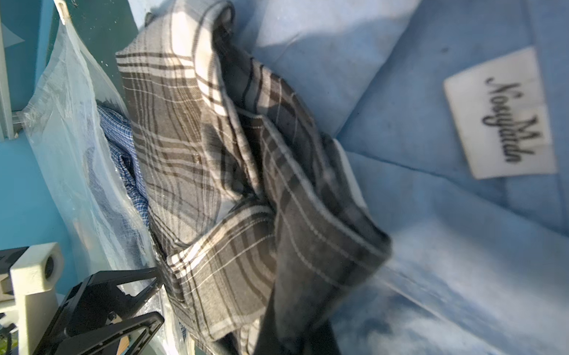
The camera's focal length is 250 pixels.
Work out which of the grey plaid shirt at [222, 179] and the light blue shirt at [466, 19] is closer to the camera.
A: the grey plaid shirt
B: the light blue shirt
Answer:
B
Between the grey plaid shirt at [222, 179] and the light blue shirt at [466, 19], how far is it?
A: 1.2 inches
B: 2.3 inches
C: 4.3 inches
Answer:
C
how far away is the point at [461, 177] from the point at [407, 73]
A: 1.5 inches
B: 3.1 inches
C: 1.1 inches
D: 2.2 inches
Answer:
A
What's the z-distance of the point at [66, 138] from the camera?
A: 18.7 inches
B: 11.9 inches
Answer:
A
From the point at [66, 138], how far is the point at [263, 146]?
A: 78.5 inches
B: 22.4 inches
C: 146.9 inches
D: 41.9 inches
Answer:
B
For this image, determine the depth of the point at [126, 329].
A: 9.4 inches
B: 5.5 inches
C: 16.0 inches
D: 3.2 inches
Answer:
A
